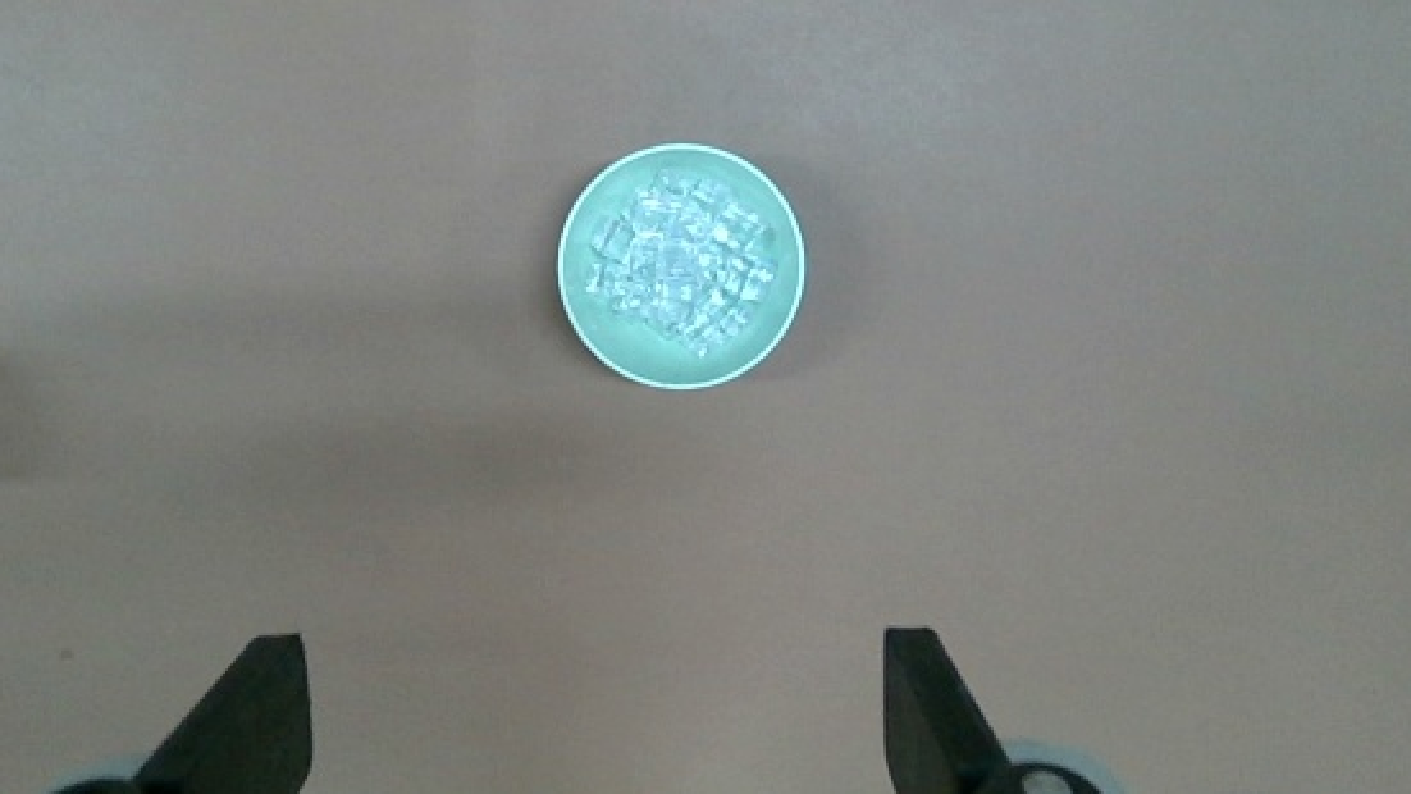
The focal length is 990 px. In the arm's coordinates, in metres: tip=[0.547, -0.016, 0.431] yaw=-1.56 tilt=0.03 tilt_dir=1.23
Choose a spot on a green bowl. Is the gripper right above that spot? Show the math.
Green bowl: pixel (641, 354)
Where the gripper would land: (655, 316)
Gap right in the picture ≈ -0.008 m
Gap up in the picture ≈ -0.021 m
Picture right, in the arm's axes = (cos(yaw), sin(yaw)) = (cos(-1.56), sin(-1.56)) = (0.011, -1.000)
Picture up, in the arm's axes = (-sin(yaw), cos(yaw)) = (1.000, 0.011)
Move = gap right × picture right + gap up × picture up = -0.008 × (0.011, -1.000) + (-0.021) × (1.000, 0.011) = (-0.021, 0.008) m
Target = tip + move = (0.547, -0.016) + (-0.021, 0.008) = (0.526, -0.008) m
Length of the move = √((-0.021)² + 0.008²) = 0.022 m
Lined up (within 0.02 m)? 0.022 ≥ 0.02, so no
